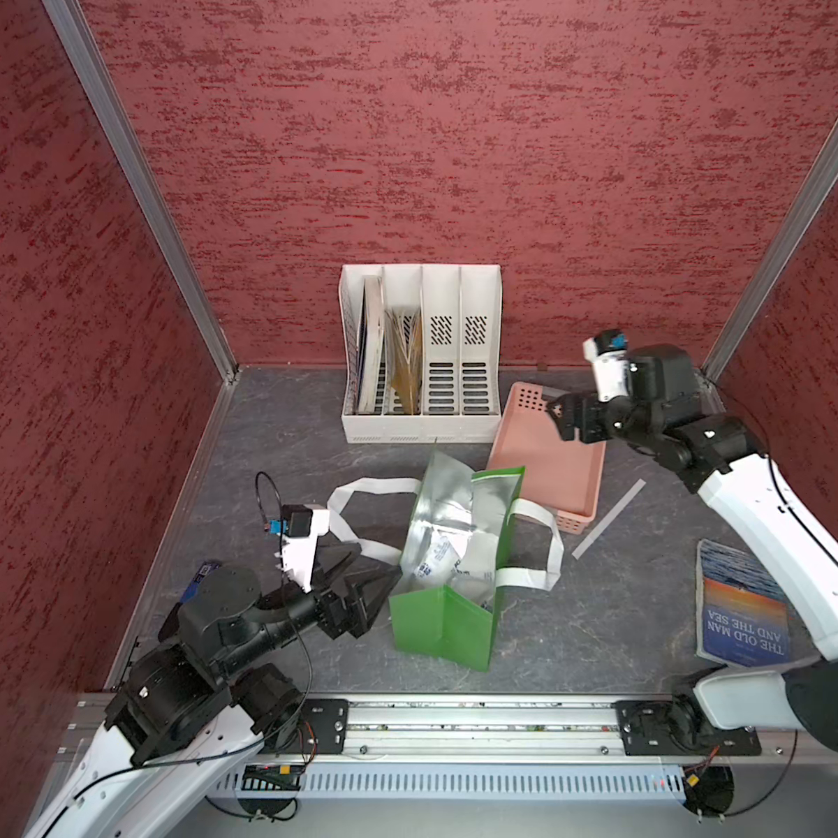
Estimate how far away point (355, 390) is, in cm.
109.4
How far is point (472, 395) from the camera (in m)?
1.186
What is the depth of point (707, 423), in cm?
53.4
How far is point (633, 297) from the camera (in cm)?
111.0
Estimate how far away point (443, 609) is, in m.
0.695
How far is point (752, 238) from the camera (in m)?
1.001
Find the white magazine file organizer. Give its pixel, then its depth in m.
(424, 363), 1.221 m
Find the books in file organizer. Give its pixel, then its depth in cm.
(381, 332), 95.6 cm
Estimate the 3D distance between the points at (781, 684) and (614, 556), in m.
0.432
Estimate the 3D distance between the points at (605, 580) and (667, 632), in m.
0.125
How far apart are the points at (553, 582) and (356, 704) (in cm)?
36.5
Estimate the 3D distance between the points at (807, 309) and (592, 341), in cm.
56.1
